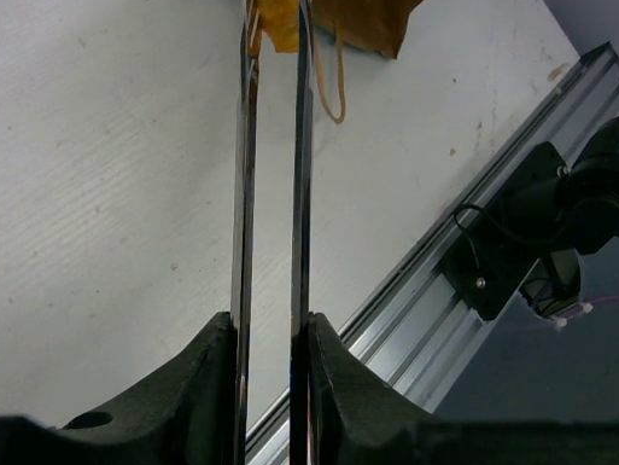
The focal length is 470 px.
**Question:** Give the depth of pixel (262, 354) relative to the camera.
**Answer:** 12.7 in

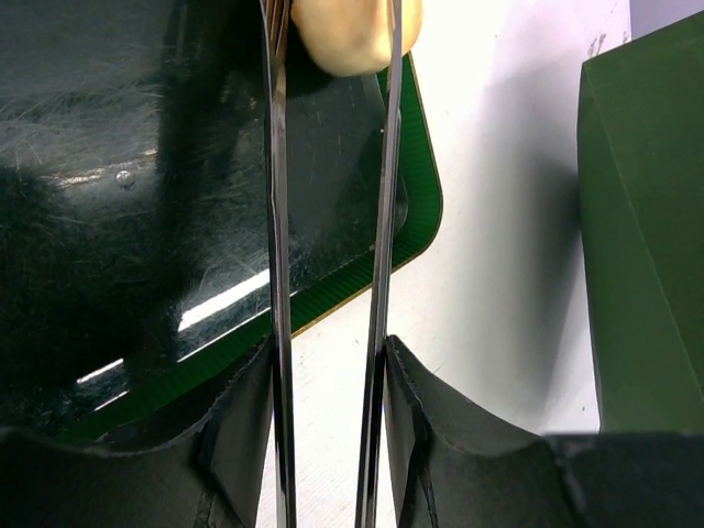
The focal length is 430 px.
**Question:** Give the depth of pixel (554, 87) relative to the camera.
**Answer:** 14.6 in

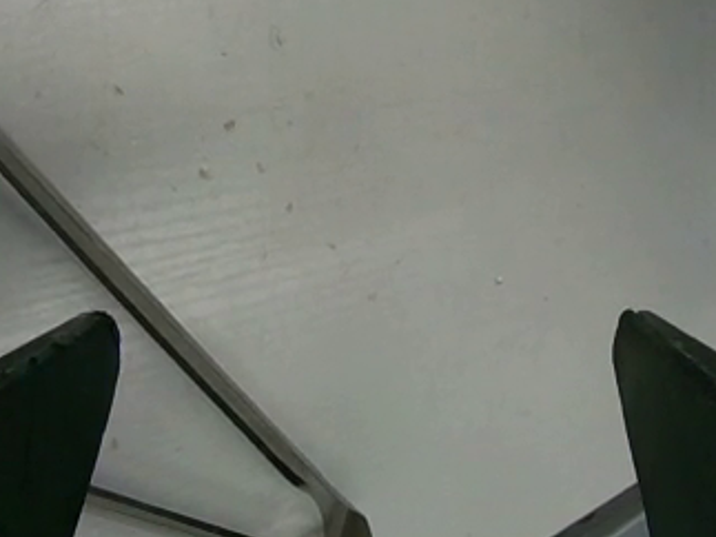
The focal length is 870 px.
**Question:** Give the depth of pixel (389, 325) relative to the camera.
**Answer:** 11.5 in

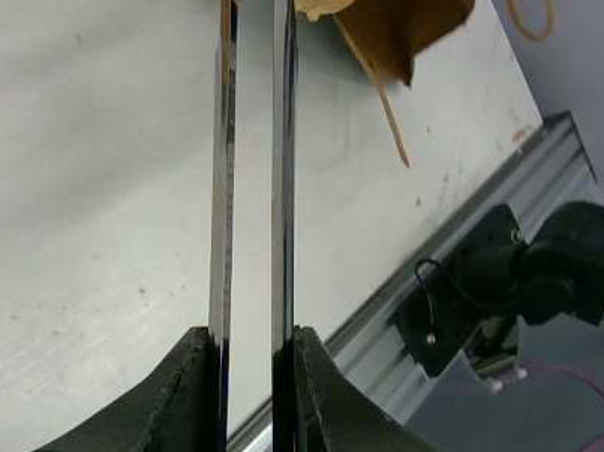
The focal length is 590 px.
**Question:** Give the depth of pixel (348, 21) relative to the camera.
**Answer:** 18.3 in

